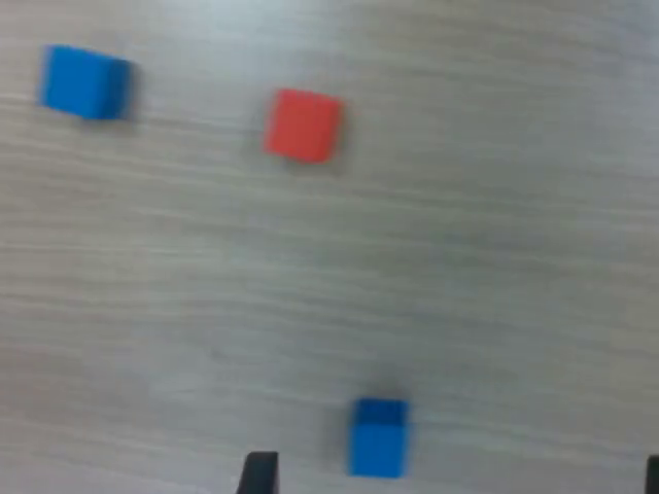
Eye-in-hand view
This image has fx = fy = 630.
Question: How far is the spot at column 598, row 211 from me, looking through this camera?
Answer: 27.0 centimeters

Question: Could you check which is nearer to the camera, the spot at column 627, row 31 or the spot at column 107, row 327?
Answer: the spot at column 627, row 31

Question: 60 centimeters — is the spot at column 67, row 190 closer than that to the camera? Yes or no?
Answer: yes

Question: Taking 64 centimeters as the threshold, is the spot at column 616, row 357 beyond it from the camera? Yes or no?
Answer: no

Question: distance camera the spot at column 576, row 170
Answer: 26.7 centimeters

